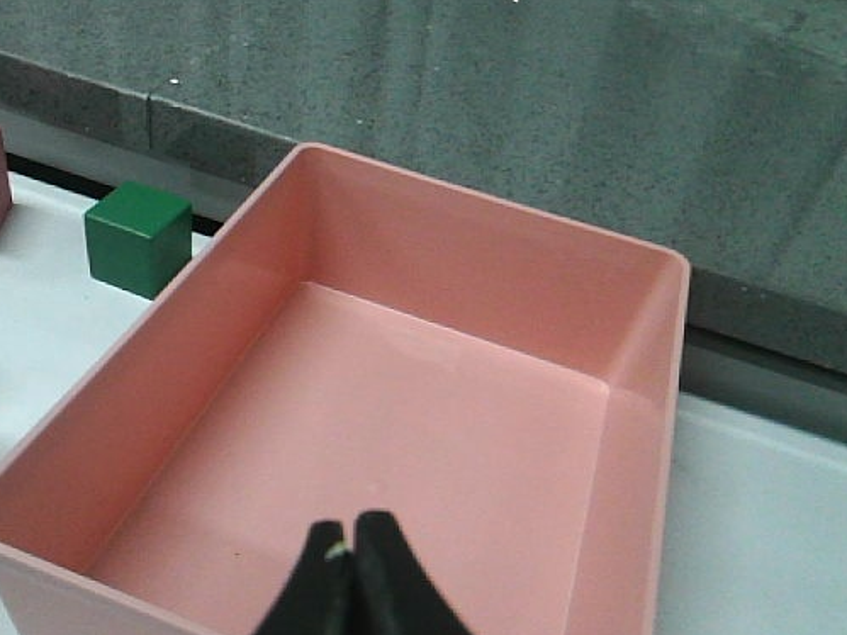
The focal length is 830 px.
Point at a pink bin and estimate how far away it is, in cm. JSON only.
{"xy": [445, 355], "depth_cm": 52.7}
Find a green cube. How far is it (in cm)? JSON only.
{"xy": [140, 226], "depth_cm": 51.1}
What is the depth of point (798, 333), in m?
0.480
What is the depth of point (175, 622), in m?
0.269
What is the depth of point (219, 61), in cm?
58.3
